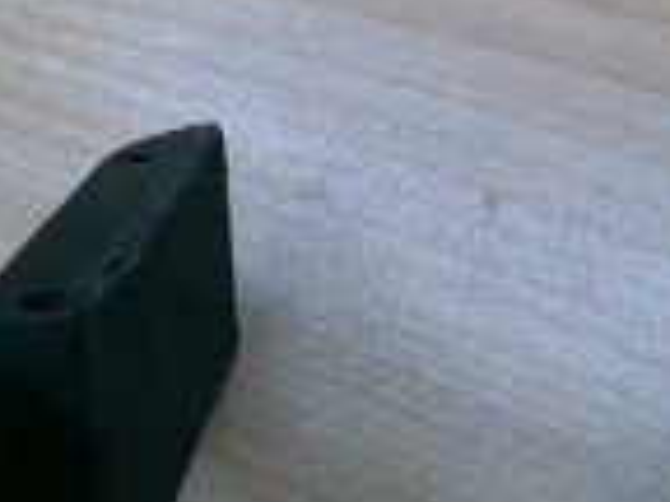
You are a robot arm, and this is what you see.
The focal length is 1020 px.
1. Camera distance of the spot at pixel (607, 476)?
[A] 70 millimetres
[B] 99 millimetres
[B] 99 millimetres
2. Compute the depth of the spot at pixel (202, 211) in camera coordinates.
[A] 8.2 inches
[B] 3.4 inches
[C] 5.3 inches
[B] 3.4 inches
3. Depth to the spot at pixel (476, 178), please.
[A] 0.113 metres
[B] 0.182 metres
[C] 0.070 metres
[A] 0.113 metres
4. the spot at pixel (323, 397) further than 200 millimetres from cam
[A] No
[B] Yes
[A] No
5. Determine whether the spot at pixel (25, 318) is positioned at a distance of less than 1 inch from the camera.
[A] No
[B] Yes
[A] No
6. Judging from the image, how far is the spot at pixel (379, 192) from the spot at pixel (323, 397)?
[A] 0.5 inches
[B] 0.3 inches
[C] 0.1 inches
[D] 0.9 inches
[D] 0.9 inches
